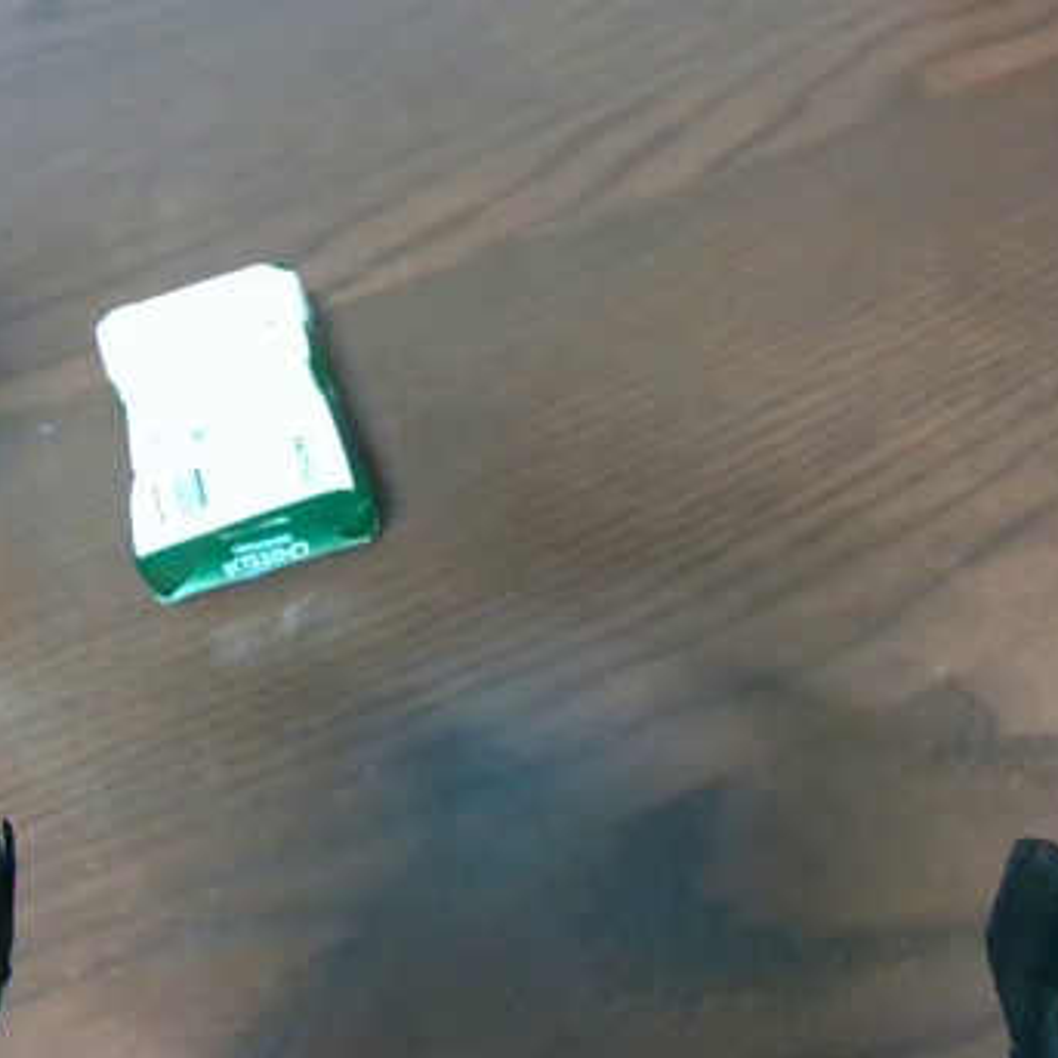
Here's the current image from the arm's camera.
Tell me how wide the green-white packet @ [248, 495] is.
That'd be about 0.052 meters.
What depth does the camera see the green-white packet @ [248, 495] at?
0.234 meters from the camera.
